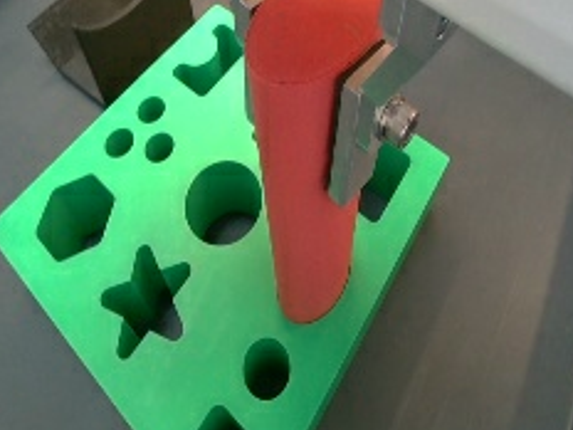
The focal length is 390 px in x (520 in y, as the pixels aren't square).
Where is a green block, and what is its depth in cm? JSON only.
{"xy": [225, 394], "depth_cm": 21.0}
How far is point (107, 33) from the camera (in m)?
0.33
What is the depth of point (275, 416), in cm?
20.4
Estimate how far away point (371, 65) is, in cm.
11.1
